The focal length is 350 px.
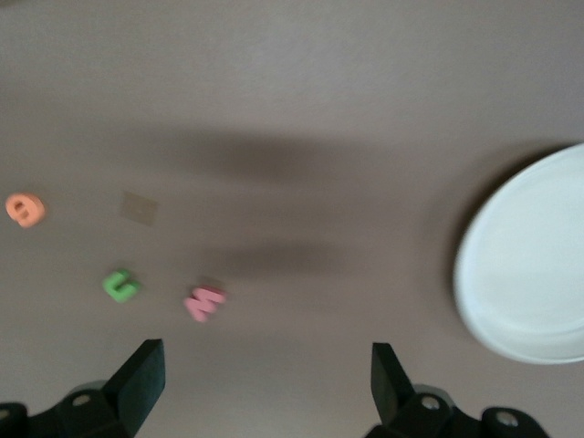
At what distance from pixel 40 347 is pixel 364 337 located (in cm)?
31.6

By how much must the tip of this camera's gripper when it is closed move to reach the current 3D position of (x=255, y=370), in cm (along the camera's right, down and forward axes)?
(-2.8, 9.0, 18.6)

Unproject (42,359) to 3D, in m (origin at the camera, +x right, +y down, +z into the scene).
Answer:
(-0.250, 0.138, 0.347)

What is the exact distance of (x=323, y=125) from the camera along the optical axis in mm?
278

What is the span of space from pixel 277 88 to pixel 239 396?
0.980ft

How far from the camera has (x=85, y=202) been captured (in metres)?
0.297

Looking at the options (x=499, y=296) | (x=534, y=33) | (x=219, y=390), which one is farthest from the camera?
(x=219, y=390)

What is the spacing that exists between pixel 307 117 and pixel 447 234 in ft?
0.510

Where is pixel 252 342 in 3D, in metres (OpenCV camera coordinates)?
(-0.040, 0.118, 0.340)

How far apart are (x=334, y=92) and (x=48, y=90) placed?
22.0 centimetres

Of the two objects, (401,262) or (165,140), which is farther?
(401,262)

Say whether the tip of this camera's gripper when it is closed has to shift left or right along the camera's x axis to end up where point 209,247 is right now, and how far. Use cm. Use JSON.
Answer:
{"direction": "left", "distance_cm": 6.4}

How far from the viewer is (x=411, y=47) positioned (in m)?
0.260

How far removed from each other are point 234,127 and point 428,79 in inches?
6.05

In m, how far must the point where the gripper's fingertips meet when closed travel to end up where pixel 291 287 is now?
0.158

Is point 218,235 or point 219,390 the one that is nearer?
point 218,235

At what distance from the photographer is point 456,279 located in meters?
0.293

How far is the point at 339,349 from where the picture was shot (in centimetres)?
34.1

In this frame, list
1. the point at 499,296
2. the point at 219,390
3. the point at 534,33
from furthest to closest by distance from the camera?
1. the point at 219,390
2. the point at 499,296
3. the point at 534,33

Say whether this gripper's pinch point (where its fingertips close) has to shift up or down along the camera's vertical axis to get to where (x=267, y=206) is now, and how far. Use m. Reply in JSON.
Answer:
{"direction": "up", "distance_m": 0.071}

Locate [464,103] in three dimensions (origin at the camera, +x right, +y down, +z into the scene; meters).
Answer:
(0.132, -0.091, 0.272)

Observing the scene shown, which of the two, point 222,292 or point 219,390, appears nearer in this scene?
point 222,292

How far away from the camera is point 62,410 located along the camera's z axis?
101 mm

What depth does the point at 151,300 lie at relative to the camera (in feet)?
1.071

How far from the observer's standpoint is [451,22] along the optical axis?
0.255 meters

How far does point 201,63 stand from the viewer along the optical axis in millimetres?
264

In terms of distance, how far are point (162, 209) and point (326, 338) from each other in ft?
0.627
